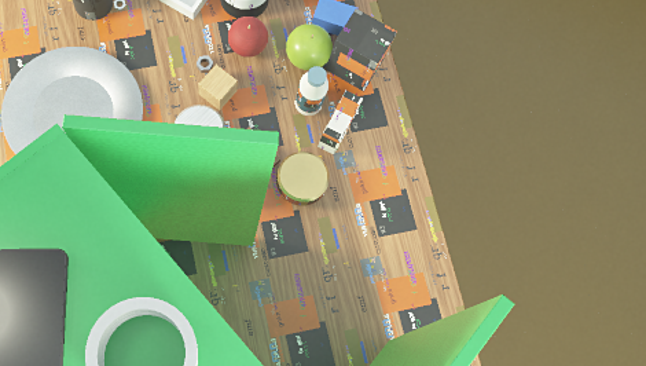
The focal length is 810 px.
Measured from the camera, the spot at pixel x=436, y=306 is 1.33m away.
The straight-line distance between the spot at pixel x=22, y=83 and the phone at x=25, y=330 is 0.71m.
As far as I can tell, the spot at pixel x=22, y=83 is 1.32m from the camera.
Between the block at x=331, y=15 and the phone at x=25, y=330, the one closer to the camera is the phone.
The distance from the camera to the spot at pixel x=57, y=81 is 1.34m.
The depth of the spot at pixel x=50, y=124 is 1.32m.
From the viewpoint of this photo, the bottle at x=312, y=91 is 1.30m away.
The image puts the spot at pixel x=232, y=7 at a depth of 1.39m.
